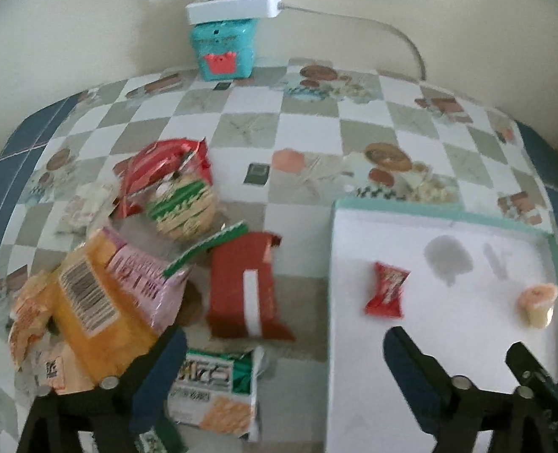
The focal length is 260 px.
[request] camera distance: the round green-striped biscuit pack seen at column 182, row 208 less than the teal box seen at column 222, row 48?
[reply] yes
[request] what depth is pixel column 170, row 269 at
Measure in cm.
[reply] Close to 16.0 cm.
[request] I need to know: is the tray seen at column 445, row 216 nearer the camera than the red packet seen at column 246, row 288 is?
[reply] no
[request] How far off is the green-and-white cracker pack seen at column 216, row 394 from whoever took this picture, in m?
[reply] The depth is 0.124 m.
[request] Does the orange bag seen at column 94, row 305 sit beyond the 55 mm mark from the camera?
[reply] yes
